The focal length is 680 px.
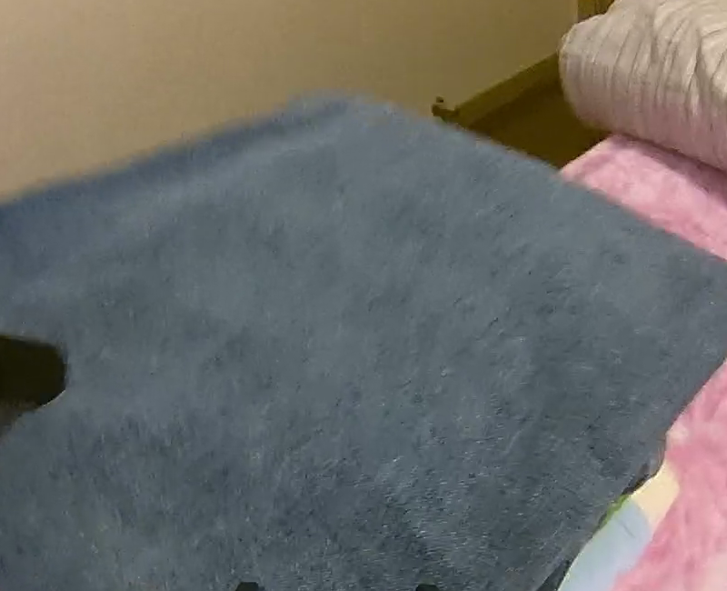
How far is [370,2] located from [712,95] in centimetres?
99.8

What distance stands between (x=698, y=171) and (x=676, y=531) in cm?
39.1

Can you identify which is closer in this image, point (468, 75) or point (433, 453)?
point (433, 453)

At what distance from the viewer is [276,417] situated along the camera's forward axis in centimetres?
18.8

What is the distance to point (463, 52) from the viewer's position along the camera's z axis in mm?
1647

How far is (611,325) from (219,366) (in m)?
0.119

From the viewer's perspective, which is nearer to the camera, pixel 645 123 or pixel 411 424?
pixel 411 424

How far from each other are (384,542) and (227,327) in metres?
0.089

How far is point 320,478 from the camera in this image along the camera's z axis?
0.173 meters

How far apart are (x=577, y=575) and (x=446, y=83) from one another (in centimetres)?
151.8

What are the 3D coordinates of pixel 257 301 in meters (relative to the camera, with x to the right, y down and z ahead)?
(-0.034, 0.002, 0.221)

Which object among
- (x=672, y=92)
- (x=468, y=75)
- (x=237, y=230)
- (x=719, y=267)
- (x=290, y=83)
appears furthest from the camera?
(x=468, y=75)

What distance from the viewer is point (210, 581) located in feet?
0.505

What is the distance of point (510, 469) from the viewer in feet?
0.553

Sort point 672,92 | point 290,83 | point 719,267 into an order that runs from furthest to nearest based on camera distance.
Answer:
point 290,83, point 672,92, point 719,267

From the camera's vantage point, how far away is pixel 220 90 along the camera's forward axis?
124.6 centimetres

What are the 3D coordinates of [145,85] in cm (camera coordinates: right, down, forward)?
(-37.7, -38.9, 113.9)

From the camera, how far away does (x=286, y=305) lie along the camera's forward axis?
21.8 centimetres

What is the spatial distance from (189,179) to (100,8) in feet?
3.099

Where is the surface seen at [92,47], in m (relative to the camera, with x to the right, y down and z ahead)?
(-0.445, -0.442, 1.043)

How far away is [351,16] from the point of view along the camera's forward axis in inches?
54.37

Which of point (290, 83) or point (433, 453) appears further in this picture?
point (290, 83)

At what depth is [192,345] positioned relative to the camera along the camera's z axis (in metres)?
0.211
